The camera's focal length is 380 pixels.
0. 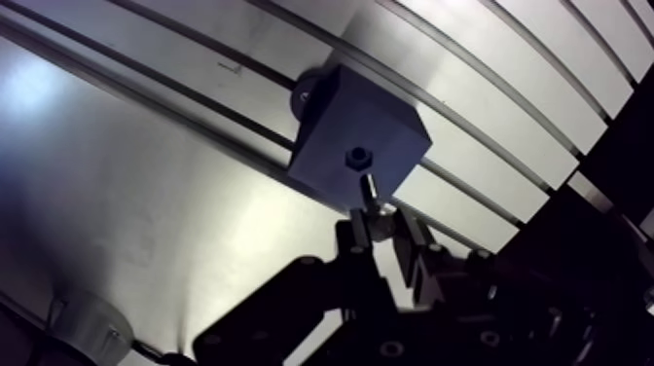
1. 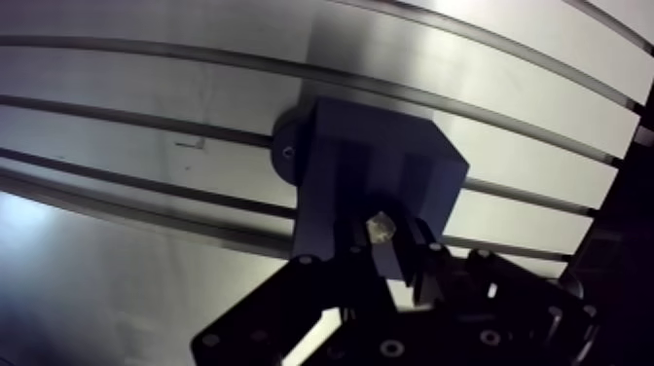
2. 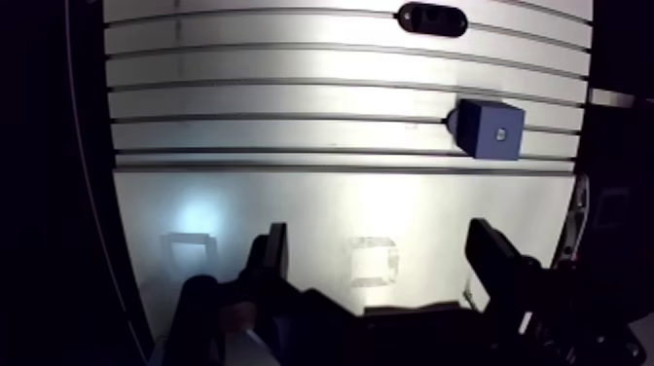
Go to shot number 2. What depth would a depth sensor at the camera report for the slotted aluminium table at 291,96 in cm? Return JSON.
{"value_cm": 51.2}
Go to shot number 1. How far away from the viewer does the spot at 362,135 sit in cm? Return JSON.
{"value_cm": 17.4}
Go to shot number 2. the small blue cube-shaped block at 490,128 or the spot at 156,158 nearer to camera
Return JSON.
{"value": "small blue cube-shaped block at 490,128"}
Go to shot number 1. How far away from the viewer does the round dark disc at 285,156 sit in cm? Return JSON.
{"value_cm": 23.2}
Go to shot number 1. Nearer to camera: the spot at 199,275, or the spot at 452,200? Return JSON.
{"value": "spot at 452,200"}
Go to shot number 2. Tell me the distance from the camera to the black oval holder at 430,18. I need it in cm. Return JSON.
{"value_cm": 45.4}
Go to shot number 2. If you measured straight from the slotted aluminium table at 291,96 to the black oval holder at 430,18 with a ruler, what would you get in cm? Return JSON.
{"value_cm": 22.4}
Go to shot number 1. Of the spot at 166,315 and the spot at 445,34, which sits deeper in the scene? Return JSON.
{"value": "spot at 166,315"}
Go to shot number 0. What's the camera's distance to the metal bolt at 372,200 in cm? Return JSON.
{"value_cm": 18.9}
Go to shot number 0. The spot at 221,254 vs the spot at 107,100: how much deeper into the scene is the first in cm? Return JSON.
{"value_cm": 8.9}
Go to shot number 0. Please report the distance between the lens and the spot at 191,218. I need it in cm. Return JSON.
{"value_cm": 37.1}
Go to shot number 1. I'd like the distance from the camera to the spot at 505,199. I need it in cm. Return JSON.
{"value_cm": 25.4}
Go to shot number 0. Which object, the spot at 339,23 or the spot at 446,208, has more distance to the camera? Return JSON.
{"value": "spot at 446,208"}
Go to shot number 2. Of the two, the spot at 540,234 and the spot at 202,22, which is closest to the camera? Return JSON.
{"value": "spot at 202,22"}
